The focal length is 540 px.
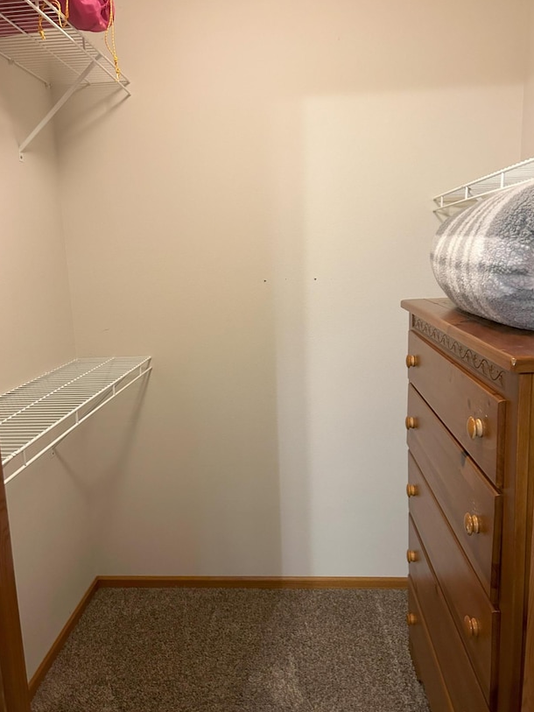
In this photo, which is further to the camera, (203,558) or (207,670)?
(203,558)

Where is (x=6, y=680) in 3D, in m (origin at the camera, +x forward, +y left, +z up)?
(0.66, 0.32, -0.39)

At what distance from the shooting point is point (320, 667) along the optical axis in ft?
5.30

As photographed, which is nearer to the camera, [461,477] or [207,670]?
[461,477]

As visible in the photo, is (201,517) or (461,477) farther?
(201,517)

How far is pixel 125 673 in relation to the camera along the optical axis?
1.62m

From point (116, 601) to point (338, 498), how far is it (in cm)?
89

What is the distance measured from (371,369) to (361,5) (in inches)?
44.8

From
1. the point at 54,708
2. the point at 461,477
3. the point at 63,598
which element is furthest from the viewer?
the point at 63,598

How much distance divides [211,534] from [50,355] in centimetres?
87

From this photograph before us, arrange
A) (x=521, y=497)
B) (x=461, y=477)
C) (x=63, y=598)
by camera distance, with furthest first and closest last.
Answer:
(x=63, y=598) > (x=461, y=477) > (x=521, y=497)

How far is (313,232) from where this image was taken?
5.87 feet

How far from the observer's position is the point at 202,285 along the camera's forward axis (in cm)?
185

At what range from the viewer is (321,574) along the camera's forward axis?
2.00 meters

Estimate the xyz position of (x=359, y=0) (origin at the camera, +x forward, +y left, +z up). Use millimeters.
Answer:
(1648, -282, 1085)

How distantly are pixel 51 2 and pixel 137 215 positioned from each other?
2.23ft

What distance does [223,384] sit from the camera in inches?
74.9

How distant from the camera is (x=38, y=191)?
1679 millimetres

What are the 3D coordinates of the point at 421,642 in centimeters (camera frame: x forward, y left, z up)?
(141, -41, -75)

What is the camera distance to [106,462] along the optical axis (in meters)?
1.98

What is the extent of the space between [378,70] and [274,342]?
0.92 m

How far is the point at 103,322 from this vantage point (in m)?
1.90

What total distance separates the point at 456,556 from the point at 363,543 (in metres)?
1.00
